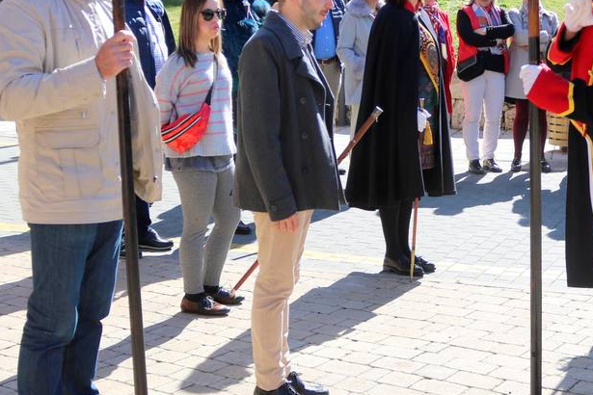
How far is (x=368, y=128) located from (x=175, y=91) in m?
1.18

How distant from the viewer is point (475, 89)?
1089 cm

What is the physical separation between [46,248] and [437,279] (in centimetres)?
346

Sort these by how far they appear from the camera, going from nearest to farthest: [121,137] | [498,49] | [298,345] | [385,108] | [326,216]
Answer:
[121,137]
[298,345]
[385,108]
[326,216]
[498,49]

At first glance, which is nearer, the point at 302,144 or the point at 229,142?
the point at 302,144

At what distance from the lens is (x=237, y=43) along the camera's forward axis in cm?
872

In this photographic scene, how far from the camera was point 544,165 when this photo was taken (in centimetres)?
1107

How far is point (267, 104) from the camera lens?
458cm

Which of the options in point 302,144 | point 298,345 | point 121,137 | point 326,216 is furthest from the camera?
point 326,216

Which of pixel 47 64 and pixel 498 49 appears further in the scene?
pixel 498 49

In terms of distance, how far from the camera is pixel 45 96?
147 inches

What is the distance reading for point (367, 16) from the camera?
964 cm

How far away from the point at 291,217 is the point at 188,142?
1.93 meters

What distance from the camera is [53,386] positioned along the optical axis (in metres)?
4.12

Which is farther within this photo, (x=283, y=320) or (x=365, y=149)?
(x=365, y=149)

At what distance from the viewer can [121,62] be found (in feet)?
11.9

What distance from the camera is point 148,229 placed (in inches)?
308

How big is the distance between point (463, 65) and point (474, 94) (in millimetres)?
302

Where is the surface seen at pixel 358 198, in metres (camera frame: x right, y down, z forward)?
(0.38, 0.01, 7.12)

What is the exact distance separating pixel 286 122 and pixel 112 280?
0.95m

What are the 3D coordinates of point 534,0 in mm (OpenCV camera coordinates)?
(857, -711, 4062)

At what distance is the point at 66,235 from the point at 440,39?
5.26m

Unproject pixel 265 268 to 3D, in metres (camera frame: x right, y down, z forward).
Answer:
(-0.12, 0.29, 4.67)
